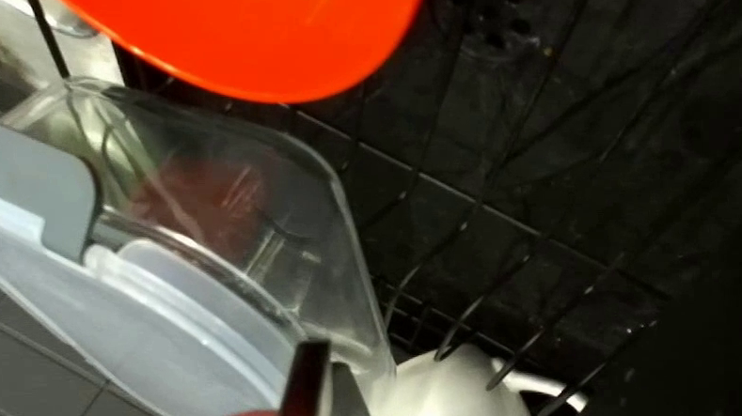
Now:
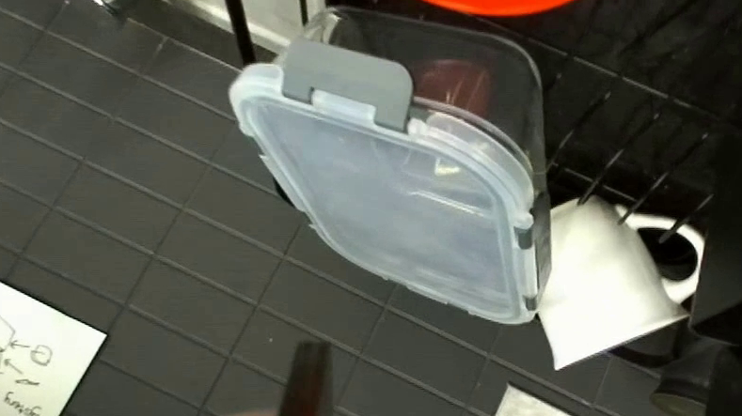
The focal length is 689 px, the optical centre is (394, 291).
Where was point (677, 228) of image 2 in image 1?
[567, 397]
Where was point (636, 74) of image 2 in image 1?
[506, 202]
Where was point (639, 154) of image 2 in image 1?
[523, 298]
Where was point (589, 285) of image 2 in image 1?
out of view
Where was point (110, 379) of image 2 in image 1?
out of view
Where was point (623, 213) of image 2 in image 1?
[499, 370]
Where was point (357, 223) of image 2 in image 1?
[126, 370]
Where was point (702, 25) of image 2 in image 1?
[581, 146]
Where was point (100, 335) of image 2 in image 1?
out of view
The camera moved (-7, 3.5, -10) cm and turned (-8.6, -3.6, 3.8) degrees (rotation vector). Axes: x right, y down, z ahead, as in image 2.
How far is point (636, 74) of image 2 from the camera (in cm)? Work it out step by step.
Match in image 1: (506, 202)
Lens distortion: small
Without the rotation = (506, 202) rotated by (8.6, 3.6, -3.8) degrees = (545, 83)
Parallax in x = 545 - 636 = -91 px
Pixels from centre = 545 - 394 = 151 px
Depth = (focal length * move right - pixels from centre * move ahead) / parallax = (689 * (-7) - 151 * (-10)) / (-91) = (-4823 - (-1510)) / (-91) = -3313 / (-91) = 36.4 cm
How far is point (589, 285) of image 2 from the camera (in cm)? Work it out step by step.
Match in image 1: out of view, so can't triangulate
Depth by eye ~ 43.7 cm
